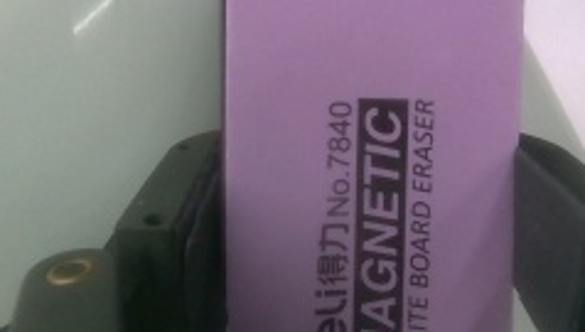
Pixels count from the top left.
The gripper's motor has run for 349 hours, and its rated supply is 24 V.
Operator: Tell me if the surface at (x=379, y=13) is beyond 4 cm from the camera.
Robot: yes
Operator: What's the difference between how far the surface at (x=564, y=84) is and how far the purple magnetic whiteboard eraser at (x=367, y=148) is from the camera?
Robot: 29.1 cm
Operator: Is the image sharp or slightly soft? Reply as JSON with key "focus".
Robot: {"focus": "slightly soft"}
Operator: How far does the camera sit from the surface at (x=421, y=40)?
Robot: 7.8 cm
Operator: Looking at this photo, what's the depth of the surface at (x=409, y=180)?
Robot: 7.8 cm
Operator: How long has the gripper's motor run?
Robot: 349 hours
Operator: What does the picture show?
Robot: A purple magnetic whiteboard eraser with dark printed text sits between the dark jaws of a gripper.
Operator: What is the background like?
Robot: It is a plain, pale, smooth surface.
